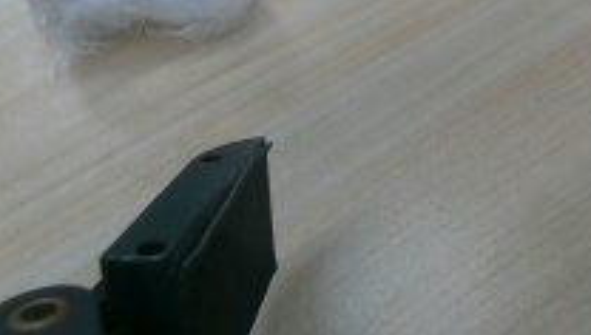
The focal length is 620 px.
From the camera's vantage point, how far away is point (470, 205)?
11.7cm

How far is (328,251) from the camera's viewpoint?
118mm

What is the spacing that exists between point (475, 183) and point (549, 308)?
2.8cm

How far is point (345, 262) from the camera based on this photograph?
0.12 metres

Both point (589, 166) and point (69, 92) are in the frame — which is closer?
point (589, 166)

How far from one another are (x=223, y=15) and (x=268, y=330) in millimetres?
71

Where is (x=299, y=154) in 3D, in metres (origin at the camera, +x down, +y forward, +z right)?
(-0.003, 0.130, 0.001)

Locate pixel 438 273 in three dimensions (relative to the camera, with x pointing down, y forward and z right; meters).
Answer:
(0.020, 0.112, 0.026)

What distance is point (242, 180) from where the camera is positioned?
0.08m

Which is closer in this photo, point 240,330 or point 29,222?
point 240,330

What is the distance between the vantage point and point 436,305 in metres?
0.11

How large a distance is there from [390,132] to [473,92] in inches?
0.81

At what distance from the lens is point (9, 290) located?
0.13 m

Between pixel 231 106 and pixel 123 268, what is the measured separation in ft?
0.24

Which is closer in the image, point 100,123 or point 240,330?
point 240,330

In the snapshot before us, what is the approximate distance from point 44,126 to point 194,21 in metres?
0.04

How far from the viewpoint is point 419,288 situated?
111 millimetres

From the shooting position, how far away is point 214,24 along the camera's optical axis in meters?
0.14

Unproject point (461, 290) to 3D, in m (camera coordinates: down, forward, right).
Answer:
(0.022, 0.109, 0.030)

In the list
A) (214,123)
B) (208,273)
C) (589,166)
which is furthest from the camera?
(214,123)

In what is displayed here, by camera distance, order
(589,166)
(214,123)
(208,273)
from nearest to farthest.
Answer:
(208,273), (589,166), (214,123)

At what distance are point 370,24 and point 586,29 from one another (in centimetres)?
5.1

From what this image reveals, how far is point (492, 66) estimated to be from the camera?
0.433 feet
